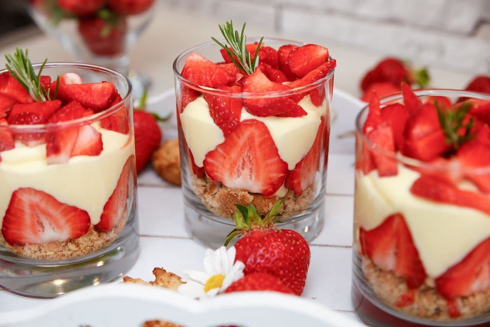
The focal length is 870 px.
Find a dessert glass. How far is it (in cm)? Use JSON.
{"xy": [285, 137], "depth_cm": 41.3}
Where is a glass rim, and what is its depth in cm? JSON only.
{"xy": [248, 93], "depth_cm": 40.5}
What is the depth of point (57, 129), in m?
0.388
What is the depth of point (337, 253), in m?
0.457
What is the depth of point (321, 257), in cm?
45.3
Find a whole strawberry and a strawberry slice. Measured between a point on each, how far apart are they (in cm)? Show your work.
Whole strawberry: at (271, 247), depth ≈ 39.6 cm
Strawberry slice: at (248, 160), depth ≈ 41.8 cm
Gap across the image ≈ 4.1 cm
Depth gap = 41.8 − 39.6 = 2.2 cm
Straight-line distance = √(gap across the image² + depth gap²) = √(4.1² + 2.2²) = 4.7 cm
